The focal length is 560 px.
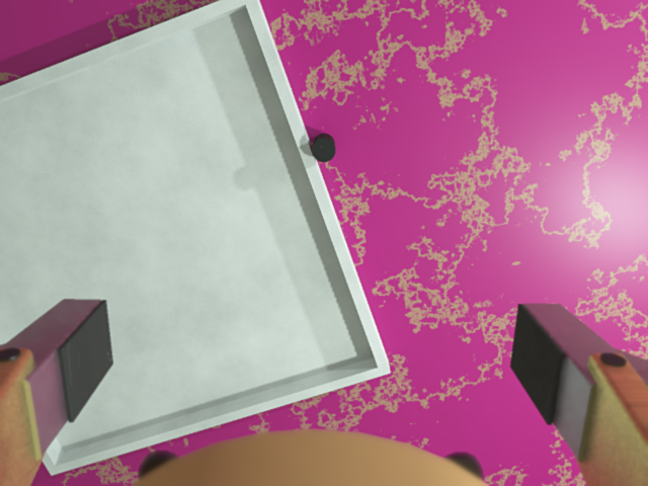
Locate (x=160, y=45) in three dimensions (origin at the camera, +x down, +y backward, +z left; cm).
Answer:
(-13.8, -39.0, 11.4)

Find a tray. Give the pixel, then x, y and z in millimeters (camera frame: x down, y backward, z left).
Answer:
(179, 231), at (-9, -432, 111)

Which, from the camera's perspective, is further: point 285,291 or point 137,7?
point 285,291

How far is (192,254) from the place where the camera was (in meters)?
0.44

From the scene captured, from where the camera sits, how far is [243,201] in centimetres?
42.5

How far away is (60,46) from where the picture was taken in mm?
393

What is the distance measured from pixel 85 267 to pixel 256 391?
17.2 cm

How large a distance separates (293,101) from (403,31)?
0.09 metres

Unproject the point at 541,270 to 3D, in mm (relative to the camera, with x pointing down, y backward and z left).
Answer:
(22, -444, -172)

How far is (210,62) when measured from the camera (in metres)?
0.39

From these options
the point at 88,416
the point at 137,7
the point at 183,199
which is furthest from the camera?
the point at 88,416

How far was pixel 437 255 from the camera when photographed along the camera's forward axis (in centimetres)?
44.1

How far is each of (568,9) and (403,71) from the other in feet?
0.39

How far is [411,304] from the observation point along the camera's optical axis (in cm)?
45.4

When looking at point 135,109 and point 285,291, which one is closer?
point 135,109

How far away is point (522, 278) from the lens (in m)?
0.45

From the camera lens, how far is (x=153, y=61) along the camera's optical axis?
15.49 inches

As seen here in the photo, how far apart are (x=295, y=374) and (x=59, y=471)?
22.1cm

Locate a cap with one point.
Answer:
[323, 148]
